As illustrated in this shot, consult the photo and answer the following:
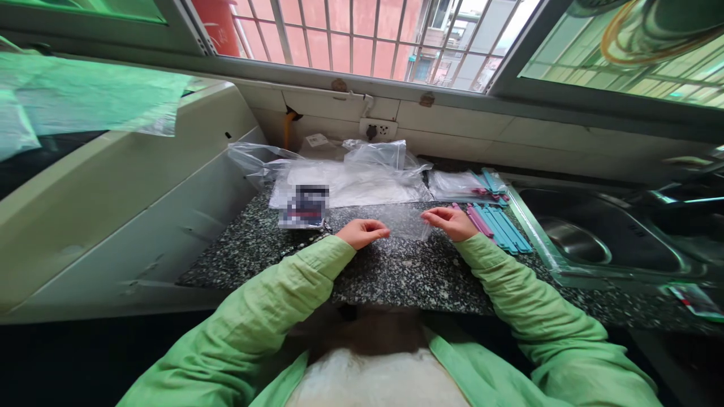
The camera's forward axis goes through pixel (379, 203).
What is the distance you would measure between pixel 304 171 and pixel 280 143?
0.218m

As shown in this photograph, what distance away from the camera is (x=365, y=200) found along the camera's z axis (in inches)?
17.77

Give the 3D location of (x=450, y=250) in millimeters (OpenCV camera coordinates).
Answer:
(150, 131, 375)

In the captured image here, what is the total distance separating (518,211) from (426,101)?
473 millimetres

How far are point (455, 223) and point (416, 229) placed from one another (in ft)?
0.383

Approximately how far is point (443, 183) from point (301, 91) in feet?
1.653

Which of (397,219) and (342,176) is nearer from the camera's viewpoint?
(397,219)

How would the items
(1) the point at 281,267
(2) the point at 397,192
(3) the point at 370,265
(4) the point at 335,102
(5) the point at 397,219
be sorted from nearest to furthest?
(1) the point at 281,267
(3) the point at 370,265
(5) the point at 397,219
(2) the point at 397,192
(4) the point at 335,102

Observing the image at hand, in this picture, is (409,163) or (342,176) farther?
(409,163)

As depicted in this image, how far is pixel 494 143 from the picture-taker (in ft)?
1.949

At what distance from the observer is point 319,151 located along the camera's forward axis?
0.579 metres

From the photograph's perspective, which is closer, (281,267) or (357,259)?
(281,267)

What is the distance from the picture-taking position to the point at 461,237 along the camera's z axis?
0.984ft

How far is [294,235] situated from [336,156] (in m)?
0.368

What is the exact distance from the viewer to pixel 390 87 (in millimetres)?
468

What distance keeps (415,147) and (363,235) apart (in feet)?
1.597

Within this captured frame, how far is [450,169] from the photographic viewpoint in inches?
23.64

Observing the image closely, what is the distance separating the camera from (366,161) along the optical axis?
49.7 centimetres

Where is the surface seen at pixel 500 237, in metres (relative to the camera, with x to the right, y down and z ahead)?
(0.271, 0.101, 0.398)

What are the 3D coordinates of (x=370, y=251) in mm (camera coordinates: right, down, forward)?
(-16, 126, 352)

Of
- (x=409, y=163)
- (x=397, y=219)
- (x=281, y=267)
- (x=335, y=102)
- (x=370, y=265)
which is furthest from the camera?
(x=335, y=102)

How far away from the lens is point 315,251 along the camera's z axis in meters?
0.271

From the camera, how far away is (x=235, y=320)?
209 millimetres
